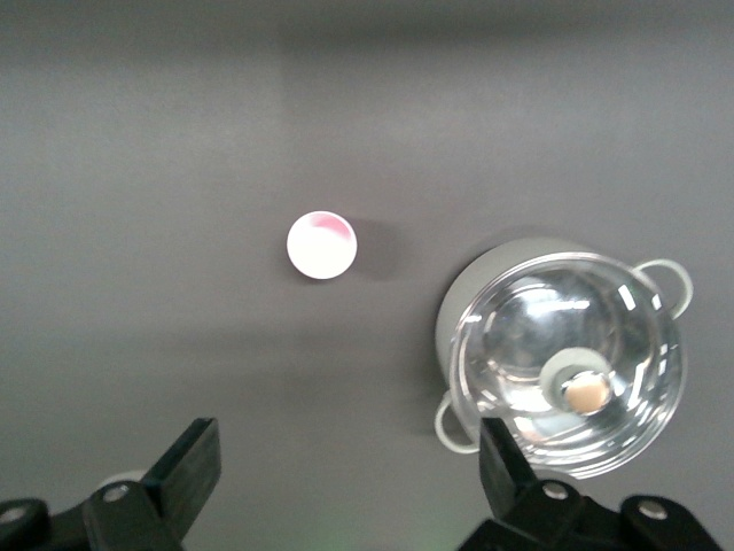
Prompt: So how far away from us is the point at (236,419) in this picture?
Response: About 0.629 m.

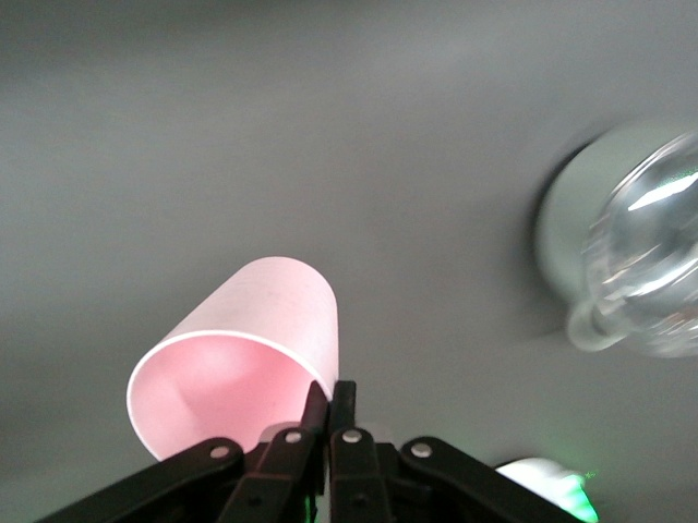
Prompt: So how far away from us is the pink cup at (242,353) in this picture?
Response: About 0.194 m.

